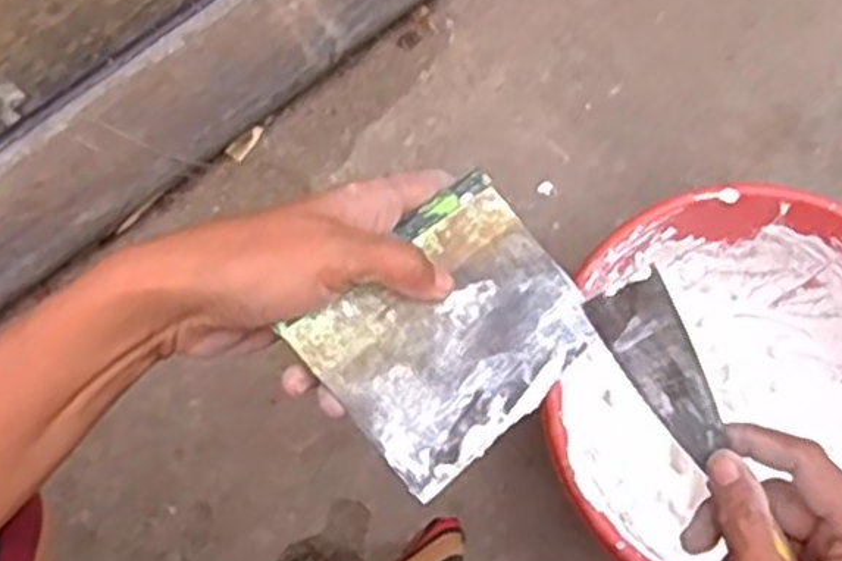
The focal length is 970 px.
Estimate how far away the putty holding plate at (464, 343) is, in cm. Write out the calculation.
Edge pixels: (350, 417), (547, 252)
True span ~ 10.2 cm
Apparent span = sqrt((547 - 350)**2 + (417 - 252)**2) = 257 px
Distance = focal length * true span / apparent span = 970 * 10.2 / 257 = 38.5 cm
